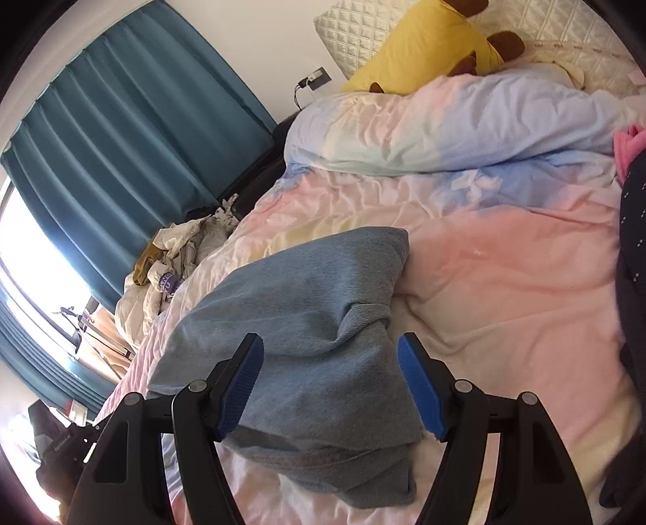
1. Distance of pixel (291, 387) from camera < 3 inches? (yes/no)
no
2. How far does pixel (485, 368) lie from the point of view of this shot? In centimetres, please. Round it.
15 centimetres
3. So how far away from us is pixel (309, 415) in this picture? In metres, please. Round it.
0.14 metres
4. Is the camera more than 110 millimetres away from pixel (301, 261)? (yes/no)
yes
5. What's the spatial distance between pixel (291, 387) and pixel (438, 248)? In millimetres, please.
196 millimetres
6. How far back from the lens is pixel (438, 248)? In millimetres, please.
243 millimetres
